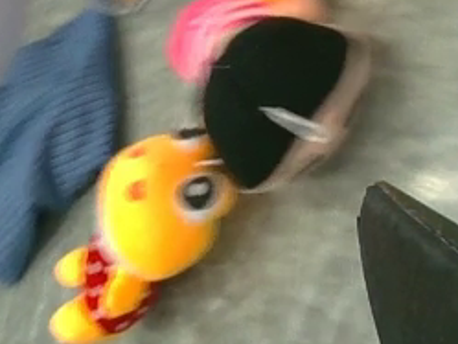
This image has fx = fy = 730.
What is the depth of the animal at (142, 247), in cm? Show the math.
Actual size ≈ 8.0 cm
Edges: (96, 201), (172, 277)
Size in the image = √((172 − 96)² + (277 − 201)²) = 107 px
Depth = focal length × actual size / size in the image = 730 × 8.0 / 107 = 54.6 cm
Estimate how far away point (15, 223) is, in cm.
75.1
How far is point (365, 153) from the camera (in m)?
0.468
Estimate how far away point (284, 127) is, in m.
0.429
